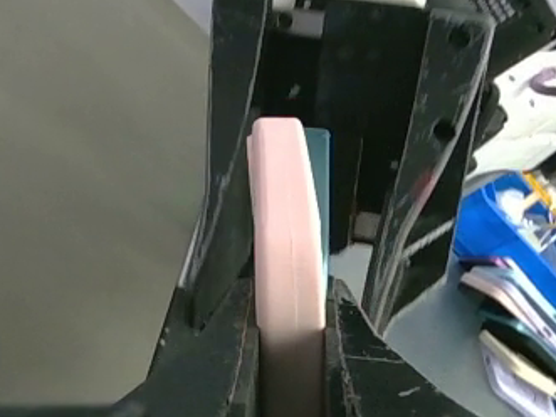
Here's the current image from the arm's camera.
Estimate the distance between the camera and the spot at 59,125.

About 17.3 in

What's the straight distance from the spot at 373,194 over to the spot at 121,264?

About 8.3 in

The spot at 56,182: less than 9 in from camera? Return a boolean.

False

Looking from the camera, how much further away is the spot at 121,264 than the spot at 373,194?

About 6.1 in

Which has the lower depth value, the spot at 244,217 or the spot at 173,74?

The spot at 244,217

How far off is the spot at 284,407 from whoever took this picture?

About 4.4 in

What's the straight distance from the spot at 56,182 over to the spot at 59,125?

About 1.9 in

